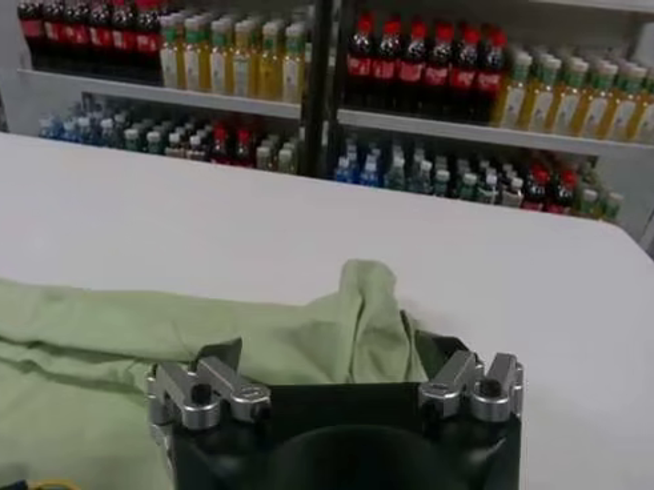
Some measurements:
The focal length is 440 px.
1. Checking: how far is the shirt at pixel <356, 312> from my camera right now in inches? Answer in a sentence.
From the viewpoint of this photo, the shirt at pixel <356, 312> is 12.9 in away.
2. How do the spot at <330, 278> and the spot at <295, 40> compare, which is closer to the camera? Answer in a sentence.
Looking at the spot at <330, 278> and the spot at <295, 40>, what sits nearer the lens is the spot at <330, 278>.
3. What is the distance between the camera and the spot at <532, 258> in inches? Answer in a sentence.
The camera is separated from the spot at <532, 258> by 19.3 in.
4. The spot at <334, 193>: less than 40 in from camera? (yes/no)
yes
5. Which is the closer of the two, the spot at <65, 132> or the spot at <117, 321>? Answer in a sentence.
From the camera's viewpoint, the closer of the spot at <65, 132> and the spot at <117, 321> is the spot at <117, 321>.
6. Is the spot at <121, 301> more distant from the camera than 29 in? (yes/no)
no
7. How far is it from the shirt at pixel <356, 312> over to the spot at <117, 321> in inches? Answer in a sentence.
Going straight from the shirt at pixel <356, 312> to the spot at <117, 321> covers 7.2 in.
